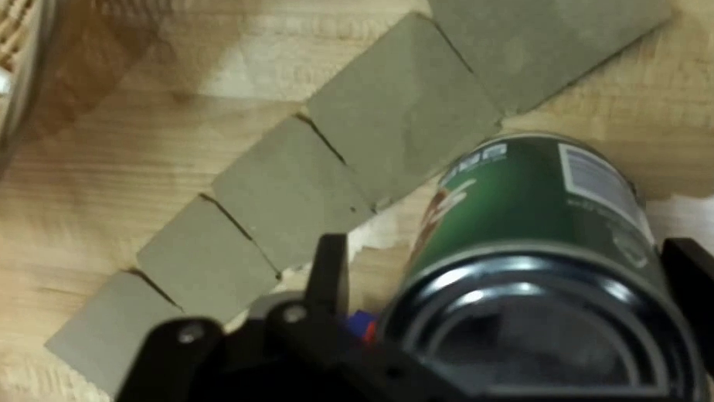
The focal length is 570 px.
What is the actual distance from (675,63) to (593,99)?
0.91 inches

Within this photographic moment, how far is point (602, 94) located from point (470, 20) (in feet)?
0.142

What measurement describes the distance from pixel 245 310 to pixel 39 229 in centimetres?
9.3

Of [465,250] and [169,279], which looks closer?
[465,250]

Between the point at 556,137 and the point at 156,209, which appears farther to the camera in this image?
the point at 156,209

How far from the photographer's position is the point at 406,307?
4.72 inches

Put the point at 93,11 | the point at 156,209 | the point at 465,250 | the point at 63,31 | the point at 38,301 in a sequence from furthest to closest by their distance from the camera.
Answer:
the point at 38,301 > the point at 156,209 > the point at 93,11 > the point at 63,31 > the point at 465,250

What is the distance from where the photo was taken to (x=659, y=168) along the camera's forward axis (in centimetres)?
16.1

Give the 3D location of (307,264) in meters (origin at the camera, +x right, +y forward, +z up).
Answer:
(-0.018, 0.211, -0.023)

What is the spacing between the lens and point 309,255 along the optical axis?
20.9 centimetres

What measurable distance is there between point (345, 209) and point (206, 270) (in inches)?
2.65

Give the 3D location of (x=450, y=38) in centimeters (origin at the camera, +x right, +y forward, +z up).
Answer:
(2.7, 16.3, 4.8)

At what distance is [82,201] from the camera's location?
23.2 centimetres

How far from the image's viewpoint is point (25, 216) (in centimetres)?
24.5

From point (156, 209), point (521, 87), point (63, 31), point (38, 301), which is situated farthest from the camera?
point (38, 301)

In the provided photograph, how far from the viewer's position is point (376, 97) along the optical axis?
17.7 cm

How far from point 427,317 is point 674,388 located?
0.051 metres

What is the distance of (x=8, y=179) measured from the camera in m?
0.239

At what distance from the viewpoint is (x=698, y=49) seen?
0.145m

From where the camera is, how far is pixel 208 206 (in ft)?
0.705

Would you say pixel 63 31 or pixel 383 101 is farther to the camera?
pixel 383 101

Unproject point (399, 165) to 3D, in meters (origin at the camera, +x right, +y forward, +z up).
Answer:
(0.014, 0.183, 0.012)
